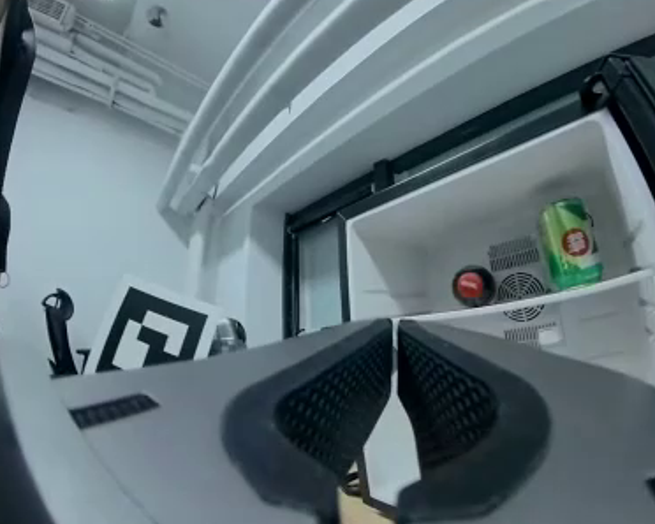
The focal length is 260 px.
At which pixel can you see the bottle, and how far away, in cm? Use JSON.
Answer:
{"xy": [471, 285], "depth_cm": 28.9}

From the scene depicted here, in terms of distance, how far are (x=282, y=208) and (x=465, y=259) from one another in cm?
157.9

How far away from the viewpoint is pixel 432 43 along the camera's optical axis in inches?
29.03

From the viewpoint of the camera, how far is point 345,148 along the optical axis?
115.8 centimetres

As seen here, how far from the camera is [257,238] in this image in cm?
183.5

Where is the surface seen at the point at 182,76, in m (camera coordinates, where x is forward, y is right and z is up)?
(2.240, -1.602, 1.743)

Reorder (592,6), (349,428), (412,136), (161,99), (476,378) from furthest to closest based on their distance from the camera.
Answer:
(161,99), (412,136), (592,6), (349,428), (476,378)

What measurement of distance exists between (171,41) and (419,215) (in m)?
2.926

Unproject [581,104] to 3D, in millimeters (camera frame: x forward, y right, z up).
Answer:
(147, 239, 140)

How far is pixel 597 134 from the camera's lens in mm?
152

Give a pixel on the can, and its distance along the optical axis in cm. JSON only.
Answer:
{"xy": [573, 241], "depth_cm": 22.1}

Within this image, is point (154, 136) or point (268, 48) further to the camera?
point (154, 136)

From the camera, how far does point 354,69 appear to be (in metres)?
0.934

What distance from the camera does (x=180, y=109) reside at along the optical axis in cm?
218.4

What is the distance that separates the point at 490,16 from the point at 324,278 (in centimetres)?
158.1

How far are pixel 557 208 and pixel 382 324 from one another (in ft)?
0.955

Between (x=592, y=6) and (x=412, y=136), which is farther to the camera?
(x=412, y=136)

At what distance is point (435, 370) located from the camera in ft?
0.277

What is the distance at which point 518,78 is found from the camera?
24.72 inches
